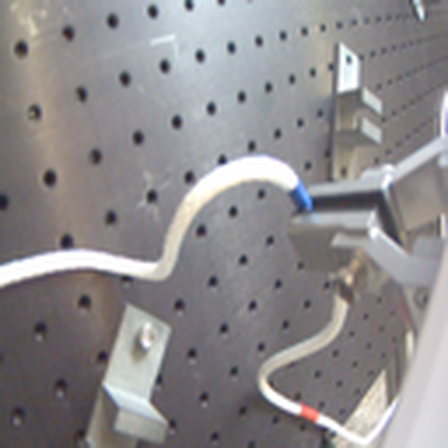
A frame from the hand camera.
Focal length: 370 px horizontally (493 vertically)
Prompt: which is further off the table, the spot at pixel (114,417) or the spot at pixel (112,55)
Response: spot at pixel (114,417)

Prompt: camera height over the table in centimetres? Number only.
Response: 18.0

